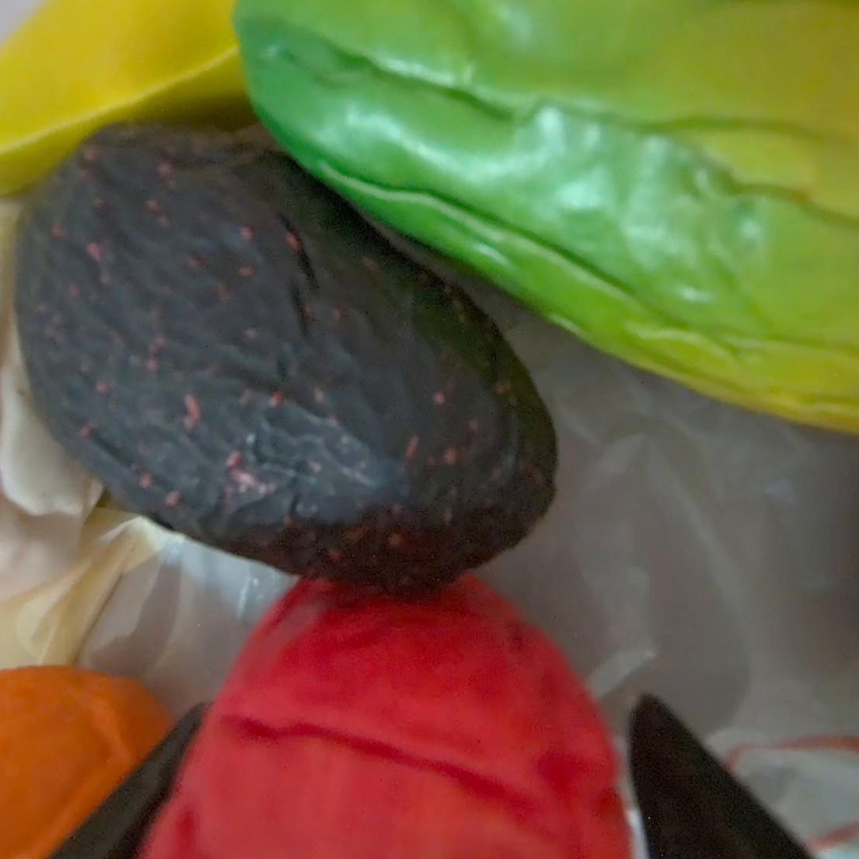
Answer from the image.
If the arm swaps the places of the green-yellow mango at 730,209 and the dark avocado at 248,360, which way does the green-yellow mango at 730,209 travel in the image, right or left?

left

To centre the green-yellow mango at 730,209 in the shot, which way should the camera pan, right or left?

right

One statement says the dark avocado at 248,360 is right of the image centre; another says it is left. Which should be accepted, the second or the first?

the second

